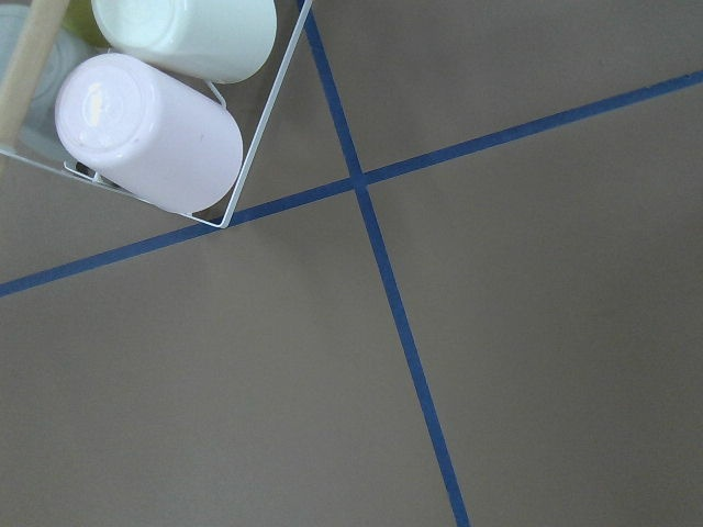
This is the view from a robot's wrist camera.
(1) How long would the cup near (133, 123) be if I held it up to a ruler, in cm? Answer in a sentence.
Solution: It's about 9.9 cm long.
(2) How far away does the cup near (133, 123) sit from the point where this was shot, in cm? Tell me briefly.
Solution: 23.6 cm, roughly.
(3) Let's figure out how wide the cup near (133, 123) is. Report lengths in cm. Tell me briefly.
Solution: About 6.0 cm across.
